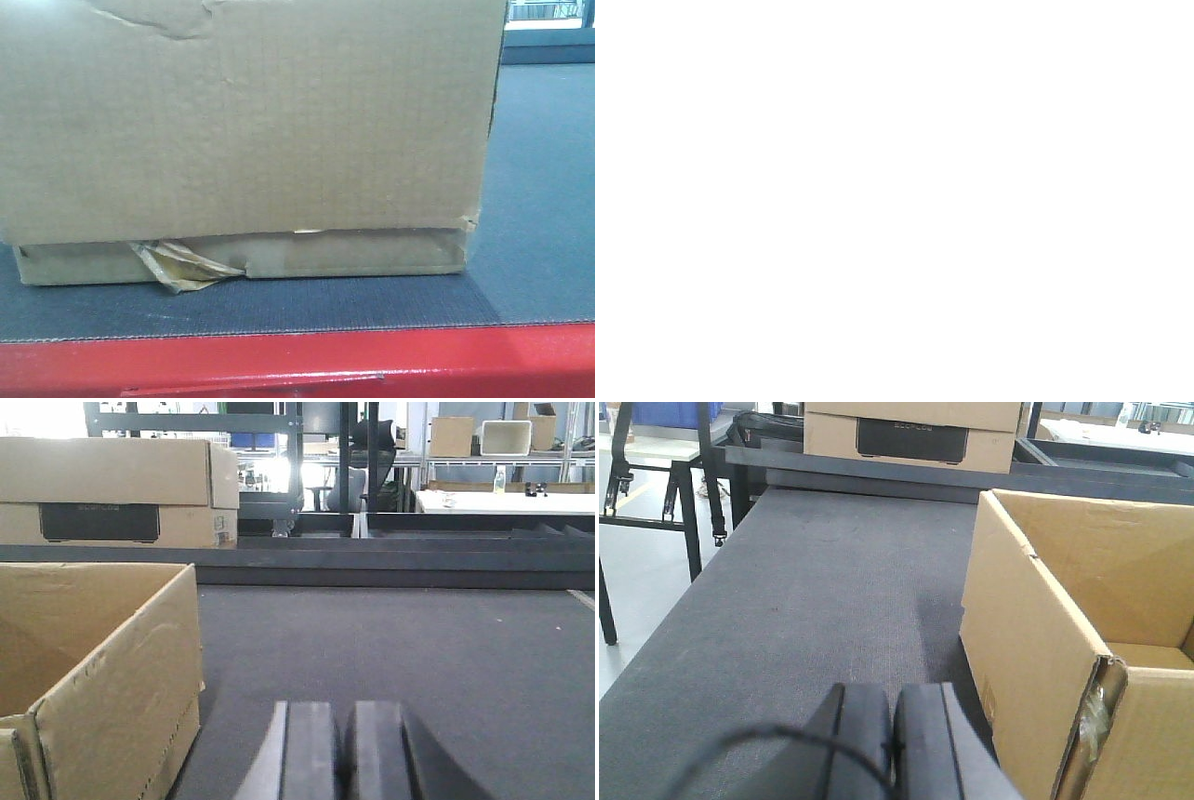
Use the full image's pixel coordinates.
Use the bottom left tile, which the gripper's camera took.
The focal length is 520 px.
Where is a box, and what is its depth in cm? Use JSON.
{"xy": [116, 492], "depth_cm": 104.6}
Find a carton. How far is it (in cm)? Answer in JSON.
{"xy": [116, 666], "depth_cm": 35.5}
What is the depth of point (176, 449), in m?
1.026
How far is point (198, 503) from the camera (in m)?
1.058
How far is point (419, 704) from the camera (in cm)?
65.9
